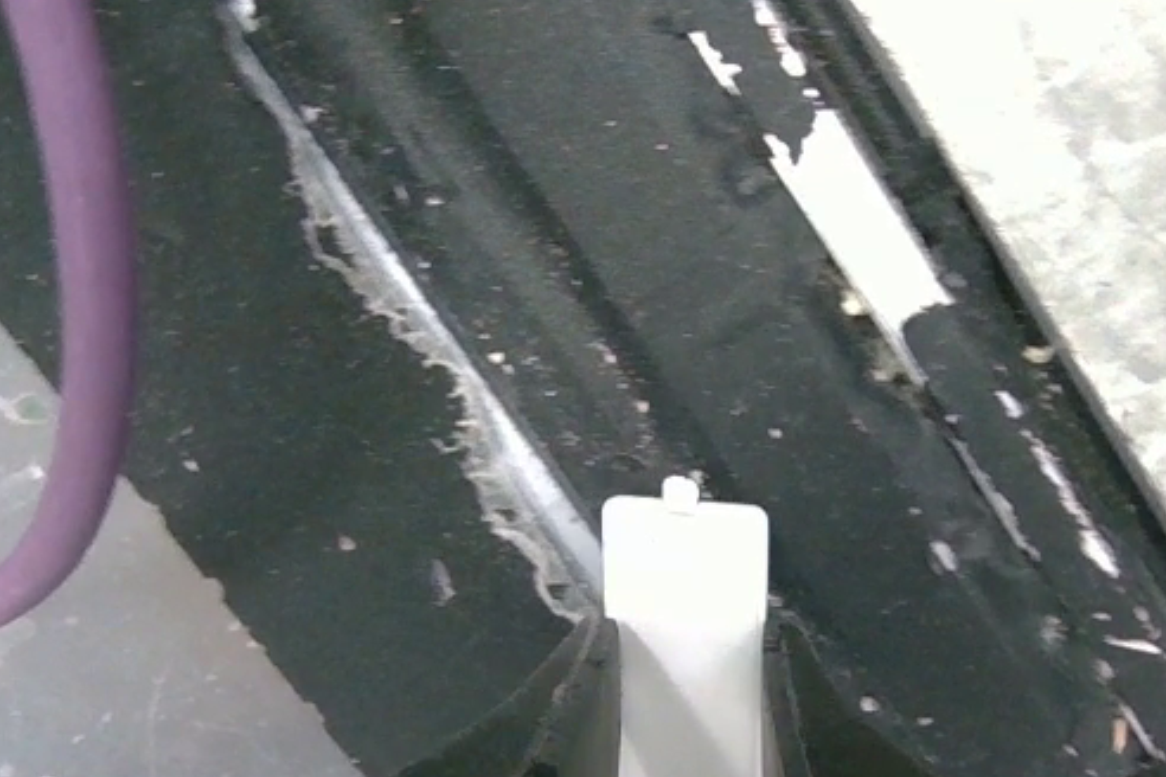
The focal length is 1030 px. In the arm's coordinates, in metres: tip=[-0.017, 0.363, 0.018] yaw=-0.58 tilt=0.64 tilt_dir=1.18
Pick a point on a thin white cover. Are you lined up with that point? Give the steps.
Thin white cover: at (683, 574)
Where the gripper would land, going straight down: (689, 638)
Error right in the image ≈ 0.000 m
Error up in the image ≈ 0.012 m
Image right, in the arm's axes = (cos(yaw), sin(yaw)) = (cos(-0.58), sin(-0.58)) = (0.836, -0.548)
Image up, in the arm's axes = (-sin(yaw), cos(yaw)) = (0.548, 0.836)
Move = error right × image right + error up × image up = 0.000 × (0.836, -0.548) + 0.012 × (0.548, 0.836) = (0.007, 0.010) m
New position = tip + move = (-0.017, 0.363) + (0.007, 0.010) = (-0.010, 0.373) m
Length of the move = √(0.007² + 0.010²) = 0.012 m
Lined up (within 0.02 m)? 0.012 < 0.02, so yes
